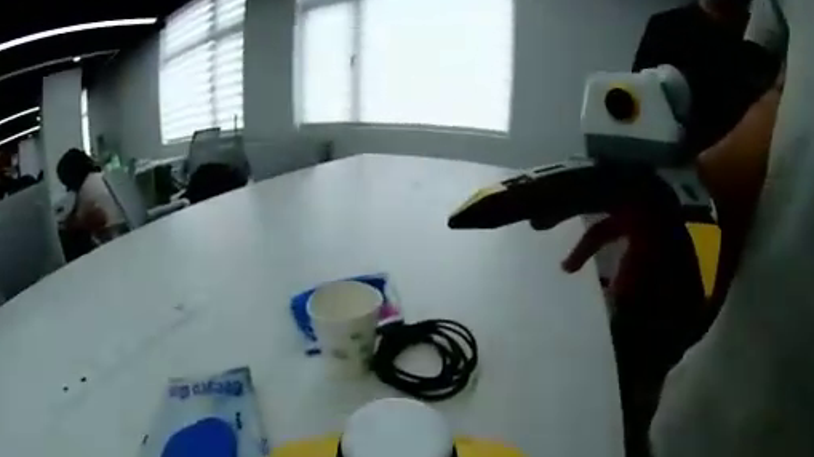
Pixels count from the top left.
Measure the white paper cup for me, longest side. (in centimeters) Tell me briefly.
Maybe 10.0 cm.

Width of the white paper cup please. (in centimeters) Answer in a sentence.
My estimate is 6.4 cm.

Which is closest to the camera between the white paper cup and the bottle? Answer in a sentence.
The bottle is in front.

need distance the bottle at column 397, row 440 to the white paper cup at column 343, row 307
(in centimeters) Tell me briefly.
approx 26.4 cm

